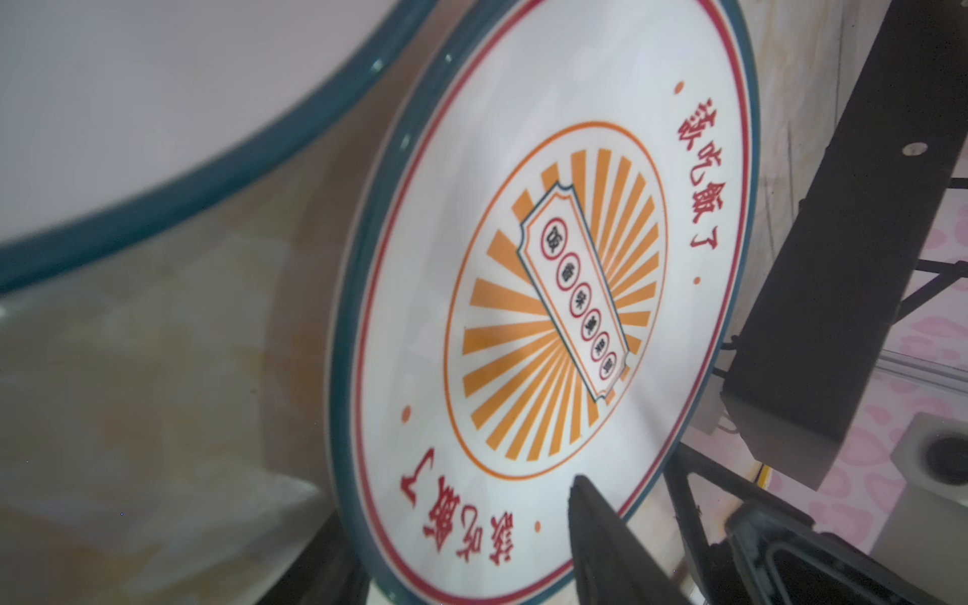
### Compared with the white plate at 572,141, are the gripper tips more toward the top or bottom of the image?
bottom

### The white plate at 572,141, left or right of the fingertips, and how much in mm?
right: 31

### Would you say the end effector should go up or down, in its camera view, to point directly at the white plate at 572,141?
up

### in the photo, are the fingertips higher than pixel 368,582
yes

